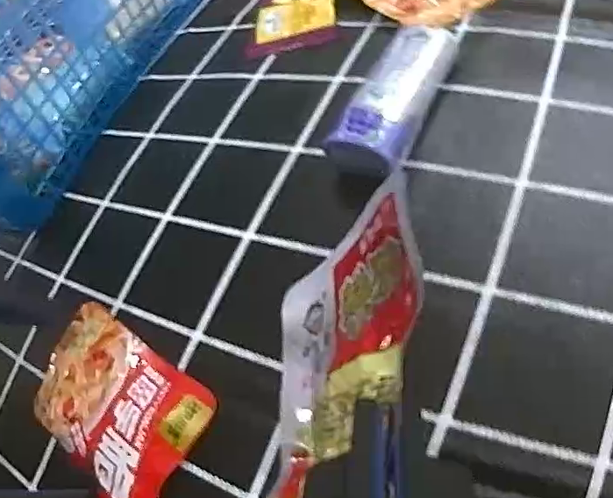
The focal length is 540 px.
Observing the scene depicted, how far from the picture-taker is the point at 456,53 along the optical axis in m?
0.248

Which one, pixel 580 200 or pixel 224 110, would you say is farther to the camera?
pixel 224 110

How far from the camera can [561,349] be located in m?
0.170

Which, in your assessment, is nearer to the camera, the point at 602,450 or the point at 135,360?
the point at 602,450

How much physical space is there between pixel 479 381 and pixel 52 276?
0.241 m

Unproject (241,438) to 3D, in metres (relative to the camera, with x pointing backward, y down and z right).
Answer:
(-0.198, 0.073, -0.026)

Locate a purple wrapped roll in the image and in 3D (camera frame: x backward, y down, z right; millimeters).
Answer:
(393, 86), at (-235, -74, 38)

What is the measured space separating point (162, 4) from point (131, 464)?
29.7 cm

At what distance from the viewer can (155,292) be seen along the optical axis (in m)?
0.253

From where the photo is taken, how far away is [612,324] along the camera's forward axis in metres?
0.167

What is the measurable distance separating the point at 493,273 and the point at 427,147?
72 mm

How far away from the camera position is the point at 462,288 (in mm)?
196

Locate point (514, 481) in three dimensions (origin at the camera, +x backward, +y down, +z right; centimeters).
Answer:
(-15.4, 7.6, 6.6)

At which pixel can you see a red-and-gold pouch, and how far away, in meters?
(358, 323), 0.142 meters

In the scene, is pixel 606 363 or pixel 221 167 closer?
pixel 606 363

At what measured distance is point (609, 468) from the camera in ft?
0.470

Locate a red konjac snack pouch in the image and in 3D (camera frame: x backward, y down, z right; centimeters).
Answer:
[125,419], at (-20.2, 6.7, -7.5)

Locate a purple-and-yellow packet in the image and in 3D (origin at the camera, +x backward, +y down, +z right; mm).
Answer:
[296, 11], at (-318, -150, -10)

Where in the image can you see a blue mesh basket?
(33, 77)

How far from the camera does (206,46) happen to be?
355 millimetres

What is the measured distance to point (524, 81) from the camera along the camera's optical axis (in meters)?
0.238
